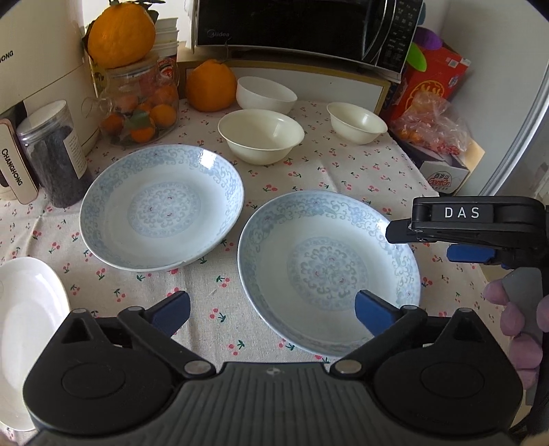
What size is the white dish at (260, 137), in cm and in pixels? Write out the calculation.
Real span ≈ 11.0 cm
Opposite edges: (222, 136), (304, 136)
Span in pixels = 304 − 222 = 82 px
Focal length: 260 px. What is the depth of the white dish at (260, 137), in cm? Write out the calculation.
Distance = focal length × real span / span in pixels = 260 × 11.0 / 82 = 34.9 cm
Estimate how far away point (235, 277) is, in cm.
23.1
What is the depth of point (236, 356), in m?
0.185
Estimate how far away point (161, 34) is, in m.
0.302
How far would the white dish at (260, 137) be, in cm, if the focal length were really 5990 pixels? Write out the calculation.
Distance = focal length × real span / span in pixels = 5990 × 11.0 / 82 = 803.5 cm
